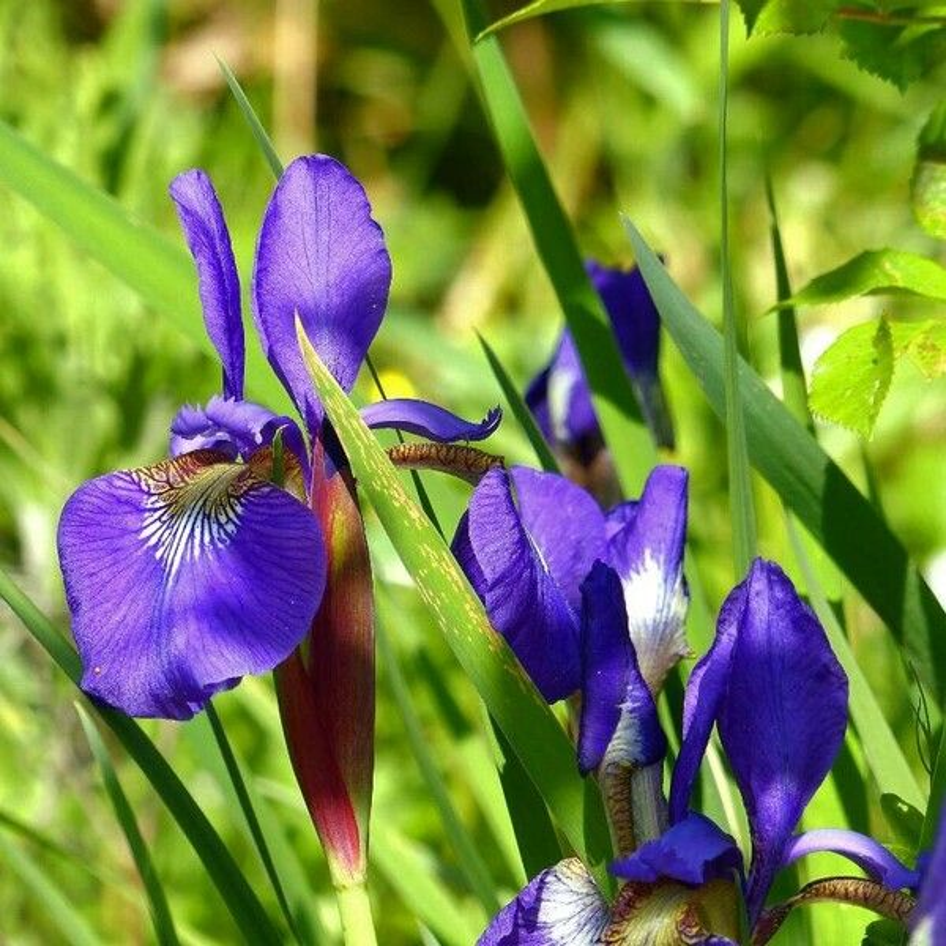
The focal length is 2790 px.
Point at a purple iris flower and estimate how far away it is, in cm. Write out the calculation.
Position in the image: (219, 500)
Opposite edges: (134, 713), (347, 174)
Size in pixels = sqrt((347 - 134)^2 + (713 - 174)^2) = 580 px
True size: about 7.7 cm
Depth = focal length * true size / size in pixels = 2790 * 7.7 / 580 = 37.0 cm
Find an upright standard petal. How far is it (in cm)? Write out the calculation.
Position in the image: (778, 716)
Opposite edges: (756, 918), (784, 574)
Size in pixels = sqrt((784 - 756)^2 + (918 - 574)^2) = 345 px
True size: about 4.4 cm
Depth = focal length * true size / size in pixels = 2790 * 4.4 / 345 = 35.6 cm
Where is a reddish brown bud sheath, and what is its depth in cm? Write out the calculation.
Position in the image: (336, 685)
Opposite edges: (320, 445), (336, 880)
Size in pixels = sqrt((336 - 320)^2 + (880 - 445)^2) = 435 px
True size: about 5.8 cm
Depth = focal length * true size / size in pixels = 2790 * 5.8 / 435 = 37.2 cm
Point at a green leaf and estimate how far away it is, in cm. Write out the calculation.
Position in the image: (467, 628)
Opposite edges: (297, 320), (604, 855)
Size in pixels = sqrt((604 - 297)^2 + (855 - 320)^2) = 617 px
True size: about 7.9 cm
Depth = focal length * true size / size in pixels = 2790 * 7.9 / 617 = 35.7 cm
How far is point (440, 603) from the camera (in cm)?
35.3
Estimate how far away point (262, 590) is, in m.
0.355
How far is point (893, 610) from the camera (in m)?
0.424
